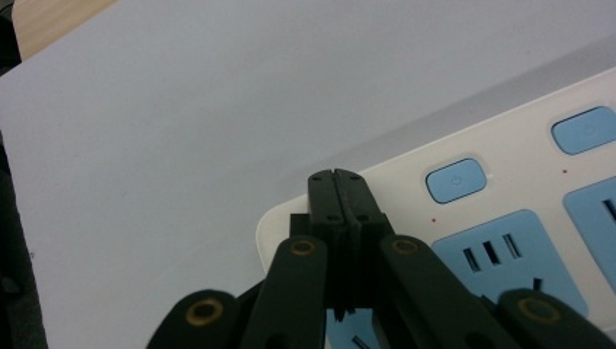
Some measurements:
Input: Please identify which of pixel x=102, y=226 and the strip at x=509, y=189 is nearest the camera.
Output: The strip at x=509, y=189.
Input: Depth check: is pixel x=273, y=294 in front of pixel x=114, y=245 from the camera's point of view?
Output: Yes.
Input: In the actual world, pixel x=114, y=245 is how far from pixel x=273, y=294?
Output: 149 millimetres.
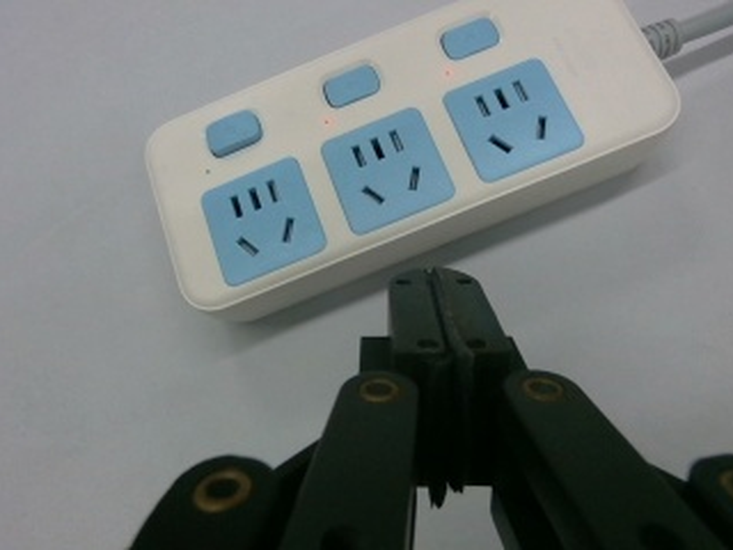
Input: Please identify which of pixel x=177, y=99 and the power strip at x=408, y=173 is nearest the camera.
Output: The power strip at x=408, y=173.
Input: Depth check: is pixel x=276, y=239 in front of pixel x=69, y=92 from the camera's point of view?
Output: Yes.
Input: In the actual world, pixel x=90, y=209 is how far from the power strip at x=408, y=173?
Output: 135 millimetres.
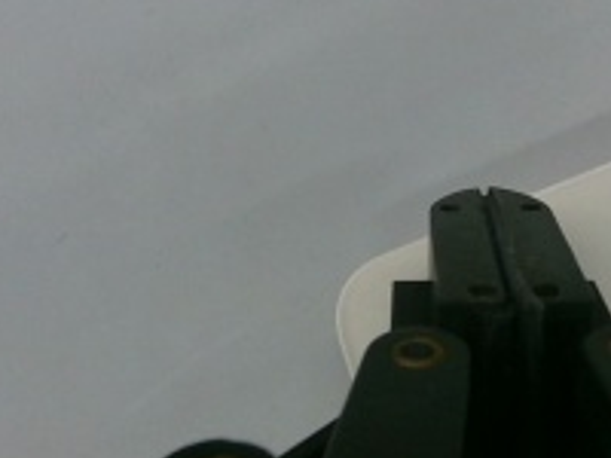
Input: Please identify which of pixel x=606, y=288 and pixel x=505, y=322 is nearest the camera.
Output: Pixel x=505, y=322.
Input: Depth check: is pixel x=108, y=312 in front of pixel x=545, y=29 from the camera's point of view?
Output: No.
Input: In the actual world, pixel x=10, y=129 is how far from pixel x=41, y=47?
Output: 26 millimetres.
